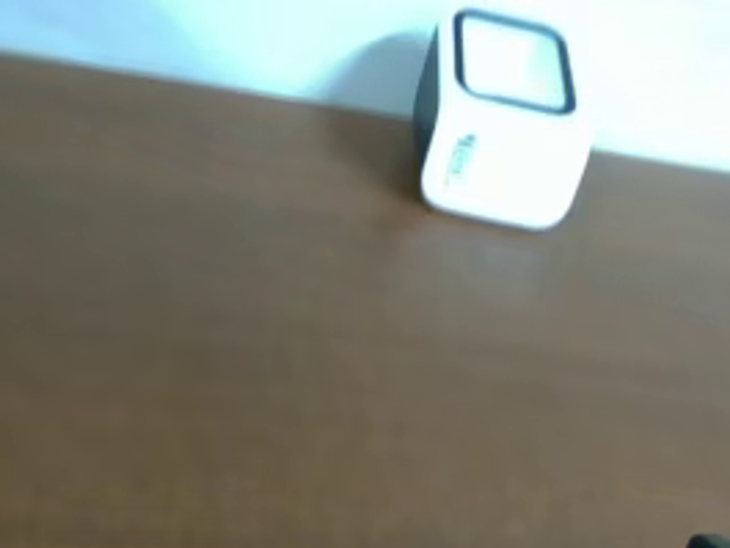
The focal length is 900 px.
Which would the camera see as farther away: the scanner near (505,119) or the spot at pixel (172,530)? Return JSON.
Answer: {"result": "scanner near (505,119)"}
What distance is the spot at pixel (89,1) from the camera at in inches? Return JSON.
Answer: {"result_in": 22.4}
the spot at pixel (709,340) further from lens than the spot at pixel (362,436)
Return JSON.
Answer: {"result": true}
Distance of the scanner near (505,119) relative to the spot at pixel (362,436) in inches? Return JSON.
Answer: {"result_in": 9.2}
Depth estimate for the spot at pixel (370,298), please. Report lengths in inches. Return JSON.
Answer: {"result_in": 17.4}
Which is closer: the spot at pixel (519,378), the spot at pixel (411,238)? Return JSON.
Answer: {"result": "spot at pixel (519,378)"}
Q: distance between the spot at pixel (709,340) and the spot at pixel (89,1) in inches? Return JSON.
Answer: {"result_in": 16.7}
